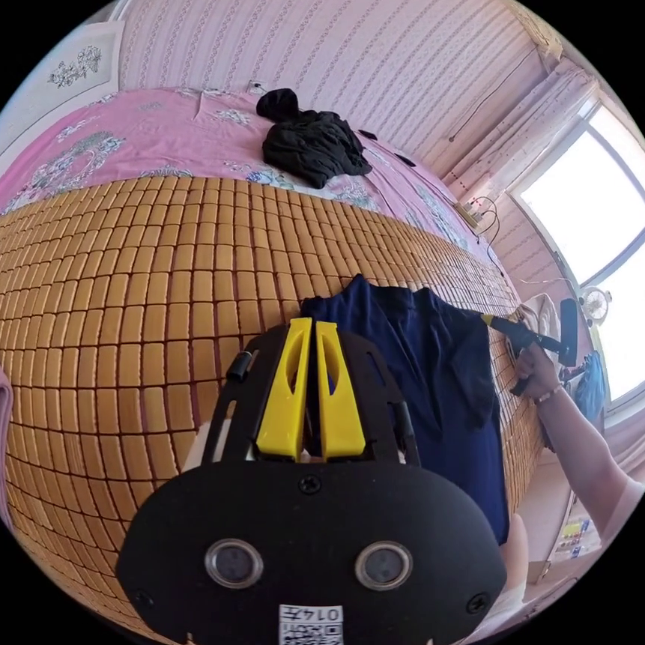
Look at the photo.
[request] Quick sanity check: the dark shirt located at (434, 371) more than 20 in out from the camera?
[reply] No.
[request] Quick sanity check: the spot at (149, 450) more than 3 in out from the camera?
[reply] Yes.
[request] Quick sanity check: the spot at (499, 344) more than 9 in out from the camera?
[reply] Yes.
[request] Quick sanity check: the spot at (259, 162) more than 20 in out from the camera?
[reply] No.
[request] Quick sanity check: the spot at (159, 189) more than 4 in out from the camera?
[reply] Yes.
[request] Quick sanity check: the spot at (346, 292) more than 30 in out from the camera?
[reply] No.
